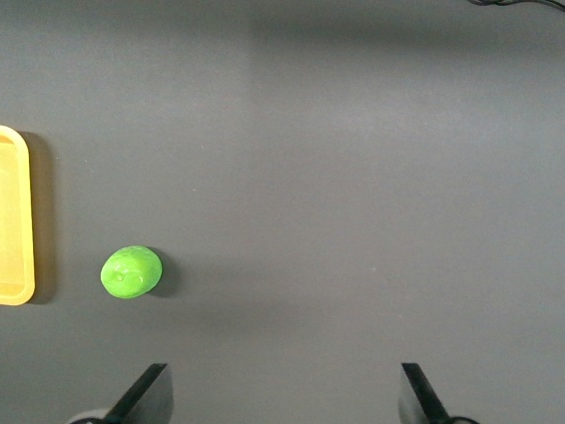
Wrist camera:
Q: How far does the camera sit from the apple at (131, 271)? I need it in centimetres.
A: 52.6 centimetres
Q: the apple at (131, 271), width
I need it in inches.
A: 3.2 inches
